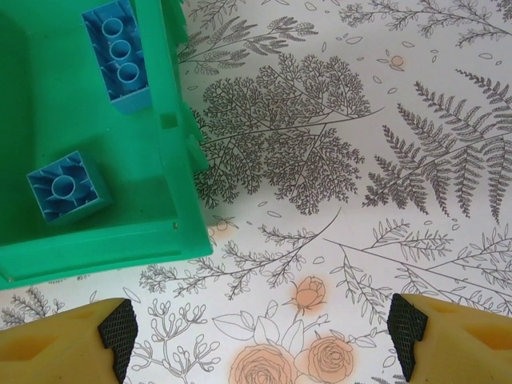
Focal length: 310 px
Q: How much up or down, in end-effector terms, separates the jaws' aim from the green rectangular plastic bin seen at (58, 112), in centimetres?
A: up 3 centimetres
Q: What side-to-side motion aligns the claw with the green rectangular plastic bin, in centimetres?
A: left 13 centimetres
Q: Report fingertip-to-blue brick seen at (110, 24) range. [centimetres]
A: 19 centimetres
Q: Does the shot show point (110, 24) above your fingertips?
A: yes
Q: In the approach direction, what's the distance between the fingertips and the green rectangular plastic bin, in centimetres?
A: 14 centimetres
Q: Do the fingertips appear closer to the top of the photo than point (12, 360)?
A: yes
